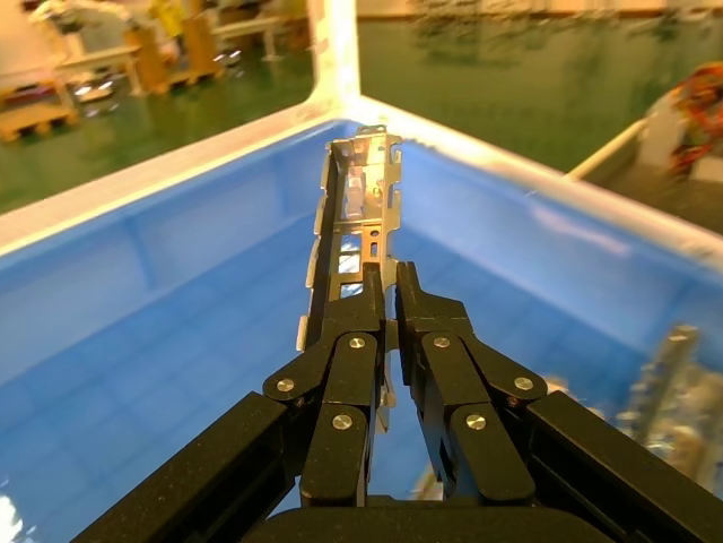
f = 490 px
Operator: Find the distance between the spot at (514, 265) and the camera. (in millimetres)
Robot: About 359 millimetres.
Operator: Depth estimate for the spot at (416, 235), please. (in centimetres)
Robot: I'd say 40 centimetres.
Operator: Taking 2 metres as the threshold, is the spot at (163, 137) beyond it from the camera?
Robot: yes
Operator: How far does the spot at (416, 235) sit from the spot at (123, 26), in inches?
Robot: They're about 191 inches apart.
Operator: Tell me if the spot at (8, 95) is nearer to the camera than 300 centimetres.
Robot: no
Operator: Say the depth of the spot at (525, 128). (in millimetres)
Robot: Roughly 3558 millimetres from the viewpoint.
